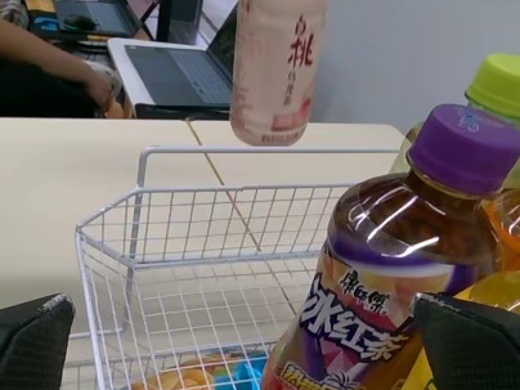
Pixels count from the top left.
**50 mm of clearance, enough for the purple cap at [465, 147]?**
Yes

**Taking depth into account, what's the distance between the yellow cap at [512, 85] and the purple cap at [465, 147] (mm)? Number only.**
133

